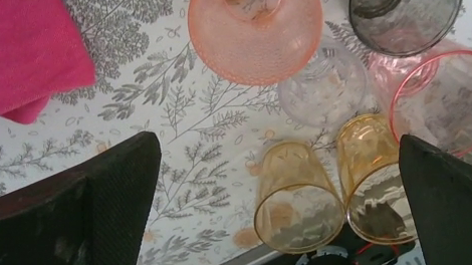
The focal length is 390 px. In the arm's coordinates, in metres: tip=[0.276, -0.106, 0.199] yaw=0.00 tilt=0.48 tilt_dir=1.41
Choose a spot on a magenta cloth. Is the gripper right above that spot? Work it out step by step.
Magenta cloth: pixel (22, 55)
Going straight down, the gripper lands at: (265, 50)
Error right in the image ≈ -0.178 m
Error up in the image ≈ -0.009 m
Image right, in the arm's axes = (cos(yaw), sin(yaw)) = (cos(0.00), sin(0.00)) = (1.000, 0.000)
Image up, in the arm's axes = (-sin(yaw), cos(yaw)) = (0.000, 1.000)
Move = error right × image right + error up × image up = -0.178 × (1.000, 0.000) + (-0.009) × (0.000, 1.000) = (-0.178, -0.009) m
Target = tip + move = (0.276, -0.106) + (-0.178, -0.009) = (0.098, -0.115) m
Length of the move = √((-0.178)² + (-0.009)²) = 0.178 m
Lined up (within 0.02 m)? 0.178 ≥ 0.02, so no
